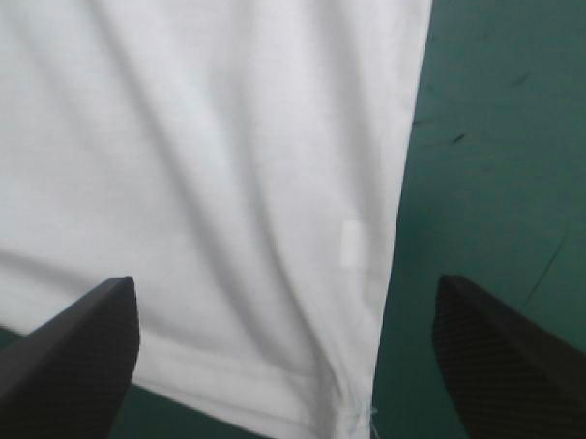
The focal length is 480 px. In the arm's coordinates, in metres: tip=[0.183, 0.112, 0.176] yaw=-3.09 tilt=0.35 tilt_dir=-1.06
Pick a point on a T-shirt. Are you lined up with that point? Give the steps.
T-shirt: at (195, 134)
Where the gripper would land: (313, 245)
Gap right in the picture ≈ -0.055 m
Gap up in the picture ≈ 0.050 m
Picture right, in the arm's axes = (cos(yaw), sin(yaw)) = (cos(-3.09), sin(-3.09)) = (-0.999, -0.052)
Picture up, in the arm's axes = (-sin(yaw), cos(yaw)) = (0.052, -0.999)
Move = gap right · picture right + gap up · picture up = -0.055 · (-0.999, -0.052) + 0.050 · (0.052, -0.999) = (0.058, -0.047) m
Target = tip + move = (0.183, 0.112) + (0.058, -0.047) = (0.241, 0.065) m
Distance to move = √(0.058² + (-0.047)²) = 0.075 m
Lined up (within 0.02 m)? 0.075 ≥ 0.02, so no
